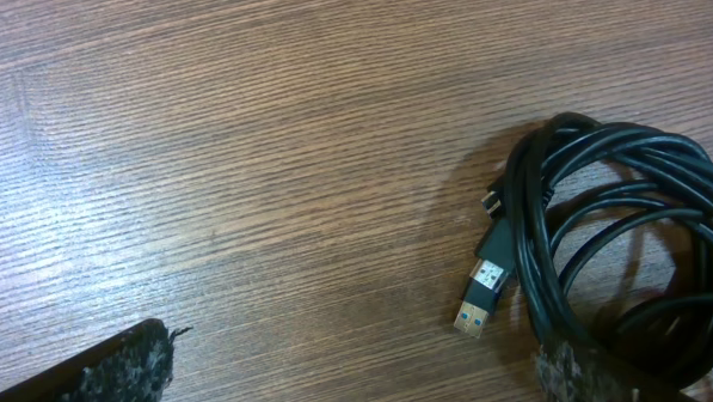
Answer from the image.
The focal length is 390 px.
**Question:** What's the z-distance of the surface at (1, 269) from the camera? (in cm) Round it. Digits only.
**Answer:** 16

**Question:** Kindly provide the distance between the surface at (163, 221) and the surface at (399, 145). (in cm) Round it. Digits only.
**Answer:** 11

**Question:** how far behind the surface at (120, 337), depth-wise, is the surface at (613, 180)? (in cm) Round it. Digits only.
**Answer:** 11

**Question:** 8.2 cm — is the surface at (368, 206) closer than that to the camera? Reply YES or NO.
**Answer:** NO

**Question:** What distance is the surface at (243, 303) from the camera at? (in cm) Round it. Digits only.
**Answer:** 17

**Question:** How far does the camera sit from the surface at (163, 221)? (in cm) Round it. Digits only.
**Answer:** 17

